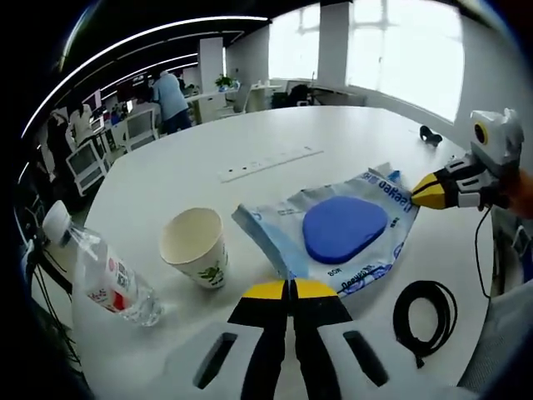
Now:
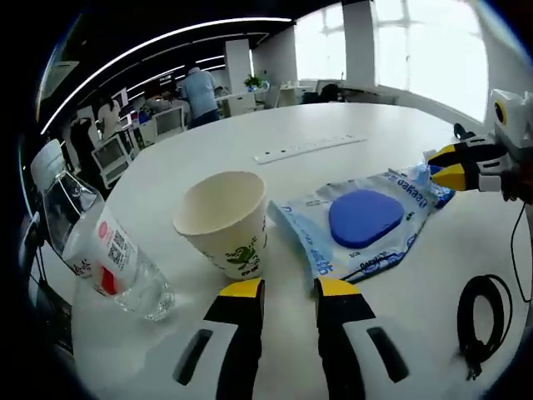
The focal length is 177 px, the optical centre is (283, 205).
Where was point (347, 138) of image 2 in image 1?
[307, 150]
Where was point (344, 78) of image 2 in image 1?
[315, 78]
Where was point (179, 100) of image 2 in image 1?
[150, 102]
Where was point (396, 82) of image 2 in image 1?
[367, 82]
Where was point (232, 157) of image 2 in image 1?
[200, 174]
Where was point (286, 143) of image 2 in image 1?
[250, 156]
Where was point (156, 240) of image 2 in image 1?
[140, 257]
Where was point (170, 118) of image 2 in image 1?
[141, 121]
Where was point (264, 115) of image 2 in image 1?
[231, 123]
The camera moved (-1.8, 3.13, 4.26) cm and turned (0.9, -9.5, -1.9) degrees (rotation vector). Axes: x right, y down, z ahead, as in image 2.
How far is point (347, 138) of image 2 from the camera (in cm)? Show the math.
In image 1: (307, 150)
Lens distortion: too large to triangulate
Depth ~ 41.1 cm
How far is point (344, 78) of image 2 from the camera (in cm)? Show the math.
In image 1: (315, 78)
Lens distortion: too large to triangulate
Depth ~ 242.3 cm
